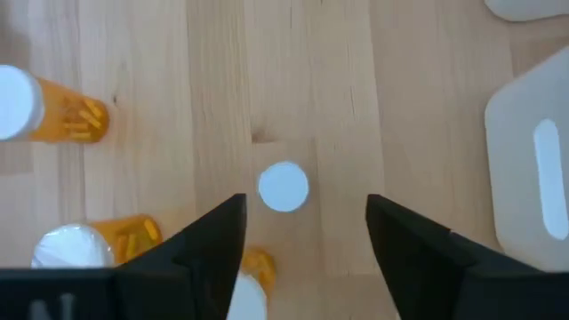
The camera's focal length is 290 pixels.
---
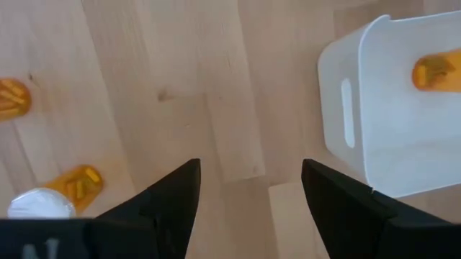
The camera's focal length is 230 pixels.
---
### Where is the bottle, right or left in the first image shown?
left

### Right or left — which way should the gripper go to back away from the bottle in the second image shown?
left

